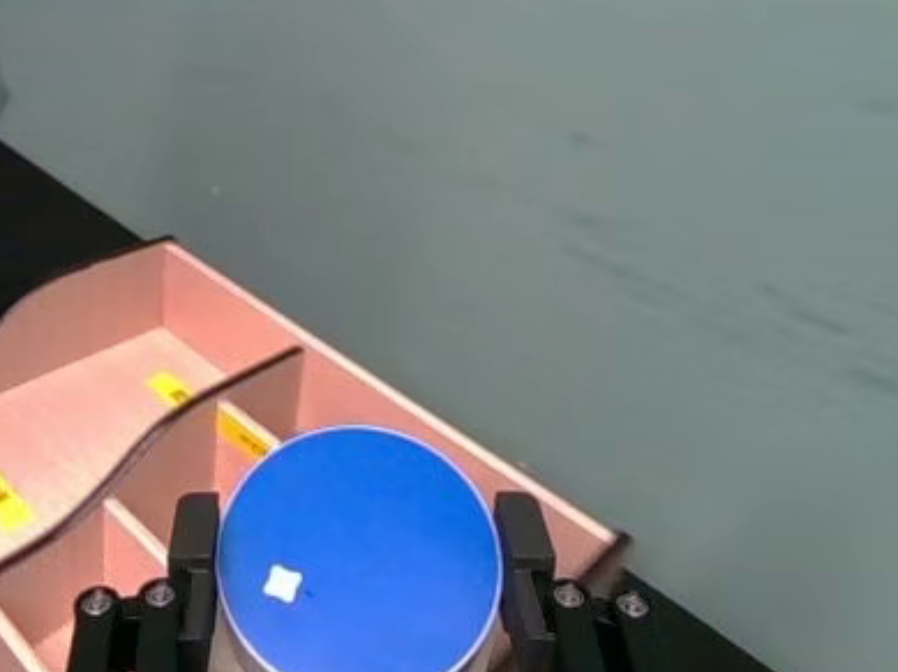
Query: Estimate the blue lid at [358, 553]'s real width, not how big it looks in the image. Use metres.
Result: 0.047m
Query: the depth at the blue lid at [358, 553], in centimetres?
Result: 15.2cm
